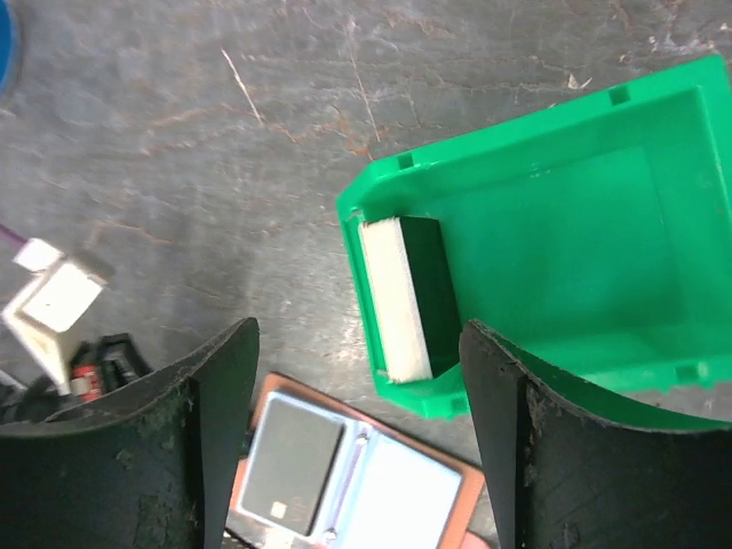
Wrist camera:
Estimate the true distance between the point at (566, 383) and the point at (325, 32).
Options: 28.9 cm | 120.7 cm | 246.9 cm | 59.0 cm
28.9 cm
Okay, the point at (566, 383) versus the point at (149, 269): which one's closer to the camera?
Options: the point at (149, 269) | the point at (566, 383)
the point at (566, 383)
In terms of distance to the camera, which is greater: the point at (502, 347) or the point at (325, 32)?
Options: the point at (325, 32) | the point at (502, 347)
the point at (325, 32)
